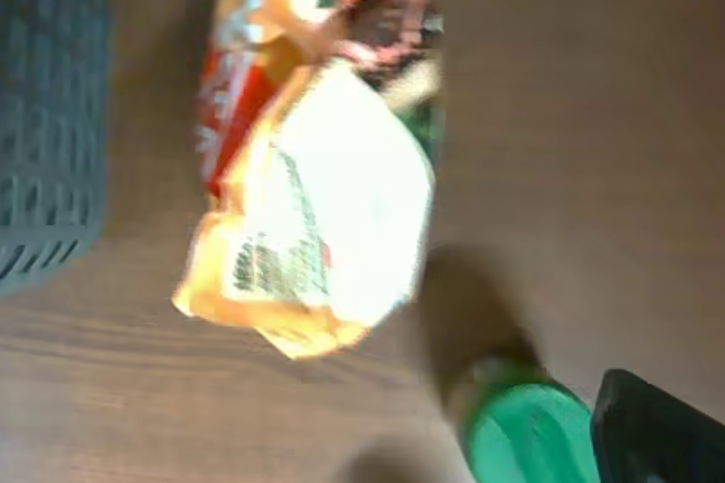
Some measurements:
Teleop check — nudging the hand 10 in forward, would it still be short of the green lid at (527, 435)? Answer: No.
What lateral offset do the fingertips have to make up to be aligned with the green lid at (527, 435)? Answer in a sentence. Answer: The side offset from the fingertips to the green lid at (527, 435) works out to 110 mm to the right.
